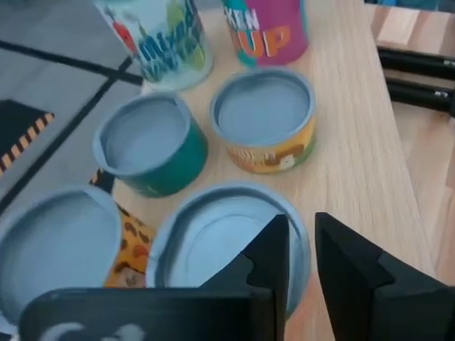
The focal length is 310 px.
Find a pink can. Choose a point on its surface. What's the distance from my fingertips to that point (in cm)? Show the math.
Where the fingertips would meet: at (300, 227), depth ≈ 11.0 cm
Pink can: at (267, 22), depth ≈ 21.1 cm
Forward = object depth − fingertip depth = 21.1 − 11.0 = 10.1 cm
Right of the fingertips ≈ -1.3 cm
Down from the fingertips ≈ -12.4 cm
Total distance = √(forward² + right² + down²) = √(10.1² + (-1.3)² + (-12.4)²) = 16.0 cm
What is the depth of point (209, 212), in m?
0.13
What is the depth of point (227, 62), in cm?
25.3
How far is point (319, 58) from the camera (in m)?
0.24
